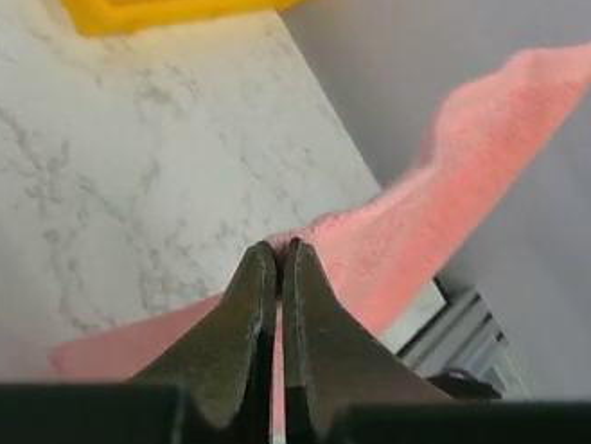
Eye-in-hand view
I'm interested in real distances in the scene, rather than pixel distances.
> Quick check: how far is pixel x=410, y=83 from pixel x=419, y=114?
Roughly 1.6 inches
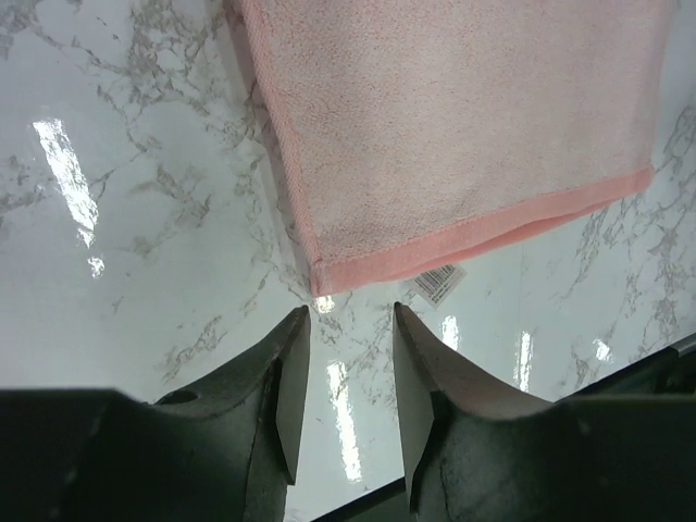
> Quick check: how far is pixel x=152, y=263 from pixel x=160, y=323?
Roughly 1.1 inches
